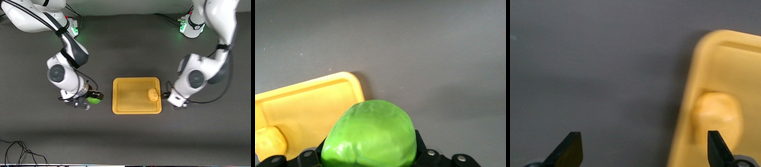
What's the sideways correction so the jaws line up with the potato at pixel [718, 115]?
9.0 centimetres to the right
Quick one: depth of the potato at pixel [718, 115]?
around 29.0 centimetres
